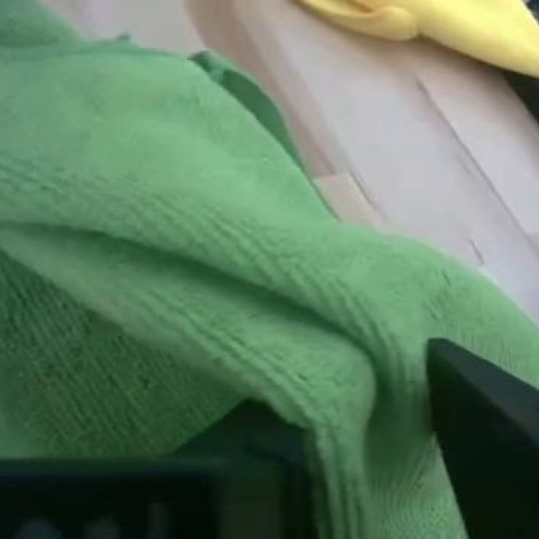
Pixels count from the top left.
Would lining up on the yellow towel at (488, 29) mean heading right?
Yes.
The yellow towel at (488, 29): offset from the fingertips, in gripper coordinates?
8.8 cm right, 9.3 cm up, 24.8 cm forward.
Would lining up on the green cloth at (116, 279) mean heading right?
No.
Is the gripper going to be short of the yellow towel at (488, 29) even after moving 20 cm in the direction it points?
Yes.
